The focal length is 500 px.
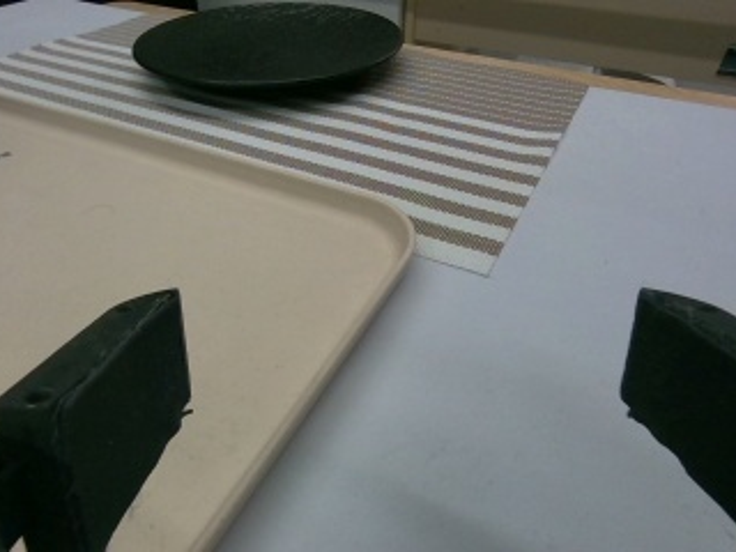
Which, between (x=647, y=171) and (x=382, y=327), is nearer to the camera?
(x=382, y=327)

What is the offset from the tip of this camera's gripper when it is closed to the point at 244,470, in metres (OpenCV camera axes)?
(-0.041, 0.047, 0.024)

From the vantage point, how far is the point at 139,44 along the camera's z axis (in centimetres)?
37.6

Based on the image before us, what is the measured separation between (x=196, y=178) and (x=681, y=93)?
1.247ft

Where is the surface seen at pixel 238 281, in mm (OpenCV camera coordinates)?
(-53, 2, 205)

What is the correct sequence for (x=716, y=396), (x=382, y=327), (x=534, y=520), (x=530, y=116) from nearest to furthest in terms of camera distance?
(x=716, y=396)
(x=534, y=520)
(x=382, y=327)
(x=530, y=116)

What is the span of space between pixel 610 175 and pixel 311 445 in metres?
0.224

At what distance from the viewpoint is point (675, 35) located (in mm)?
1180

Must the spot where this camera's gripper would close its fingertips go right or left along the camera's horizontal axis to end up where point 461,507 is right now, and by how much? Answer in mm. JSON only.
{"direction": "right", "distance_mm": 19}

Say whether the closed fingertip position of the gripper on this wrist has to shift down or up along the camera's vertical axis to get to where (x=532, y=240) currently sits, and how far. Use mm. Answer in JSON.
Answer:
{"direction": "up", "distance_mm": 23}

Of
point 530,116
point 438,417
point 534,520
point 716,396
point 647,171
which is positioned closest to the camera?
point 716,396

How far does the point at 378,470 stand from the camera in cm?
14.8

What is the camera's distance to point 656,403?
0.089 meters

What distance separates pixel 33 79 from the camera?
1.244ft

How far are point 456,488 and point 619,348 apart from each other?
8.6 centimetres

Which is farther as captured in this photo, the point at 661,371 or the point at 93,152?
the point at 93,152

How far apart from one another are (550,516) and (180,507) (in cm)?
10.3

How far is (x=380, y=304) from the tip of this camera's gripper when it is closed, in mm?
75

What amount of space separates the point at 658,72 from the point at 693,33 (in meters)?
0.105

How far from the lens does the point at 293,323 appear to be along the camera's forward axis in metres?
0.188

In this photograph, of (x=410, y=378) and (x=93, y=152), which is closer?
(x=410, y=378)

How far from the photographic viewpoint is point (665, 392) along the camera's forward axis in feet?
0.284

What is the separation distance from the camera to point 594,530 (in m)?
0.136

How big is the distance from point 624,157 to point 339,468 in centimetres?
25.1

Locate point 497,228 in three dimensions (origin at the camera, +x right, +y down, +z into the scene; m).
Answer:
(0.062, -0.023, 0.240)

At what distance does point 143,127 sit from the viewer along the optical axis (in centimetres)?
31.6

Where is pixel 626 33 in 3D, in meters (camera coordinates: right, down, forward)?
(0.632, -0.593, 1.221)
